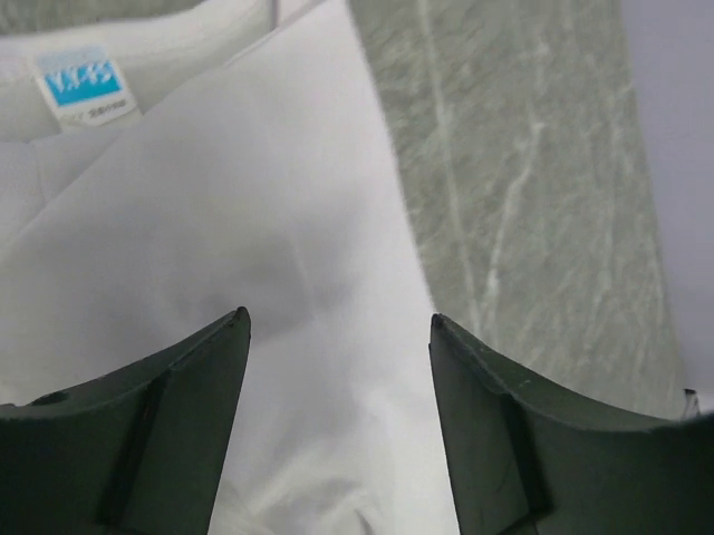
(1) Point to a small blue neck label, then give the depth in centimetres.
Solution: (85, 84), 14.6 cm
